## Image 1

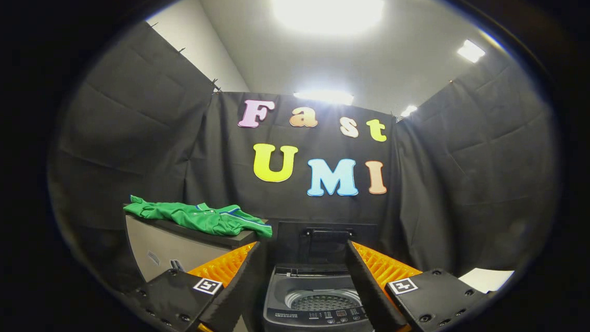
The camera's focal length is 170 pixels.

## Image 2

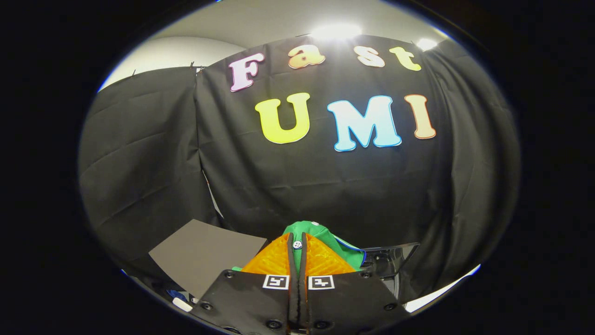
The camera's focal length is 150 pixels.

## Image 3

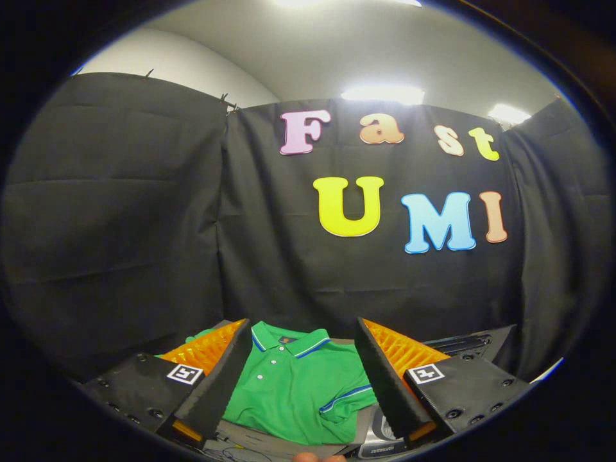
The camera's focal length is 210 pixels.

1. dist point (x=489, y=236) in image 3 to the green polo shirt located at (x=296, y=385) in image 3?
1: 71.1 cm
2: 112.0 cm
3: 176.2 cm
2
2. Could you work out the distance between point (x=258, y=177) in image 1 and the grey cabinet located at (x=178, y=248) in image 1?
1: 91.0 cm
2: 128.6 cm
1
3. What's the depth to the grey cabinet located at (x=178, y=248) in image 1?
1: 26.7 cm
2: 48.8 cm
1
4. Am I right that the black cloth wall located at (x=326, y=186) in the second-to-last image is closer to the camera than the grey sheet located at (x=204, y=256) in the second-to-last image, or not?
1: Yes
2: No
2
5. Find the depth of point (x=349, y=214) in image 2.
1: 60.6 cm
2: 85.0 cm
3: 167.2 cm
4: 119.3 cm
2
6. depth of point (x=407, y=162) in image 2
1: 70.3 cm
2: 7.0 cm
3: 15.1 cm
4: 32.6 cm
1
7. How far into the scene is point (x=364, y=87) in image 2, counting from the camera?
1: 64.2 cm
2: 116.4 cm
1
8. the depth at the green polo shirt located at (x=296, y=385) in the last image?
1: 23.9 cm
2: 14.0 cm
1
